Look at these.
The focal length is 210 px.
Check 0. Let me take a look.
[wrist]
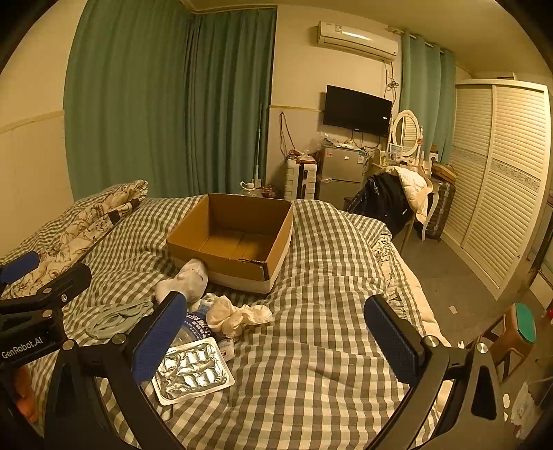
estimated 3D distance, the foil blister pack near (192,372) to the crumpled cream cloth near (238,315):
4.2 inches
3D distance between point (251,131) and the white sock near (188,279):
83.7 inches
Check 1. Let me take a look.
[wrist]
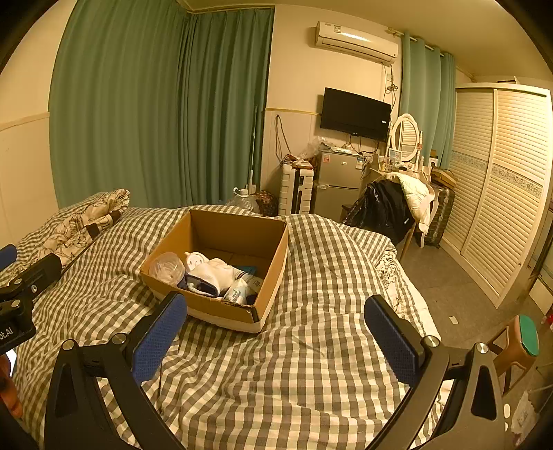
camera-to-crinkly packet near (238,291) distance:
13.0 inches
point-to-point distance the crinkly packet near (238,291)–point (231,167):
81.4 inches
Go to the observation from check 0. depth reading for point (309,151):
83.0 inches
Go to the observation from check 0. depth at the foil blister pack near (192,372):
7.6 inches
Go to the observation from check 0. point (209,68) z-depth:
68.2 inches
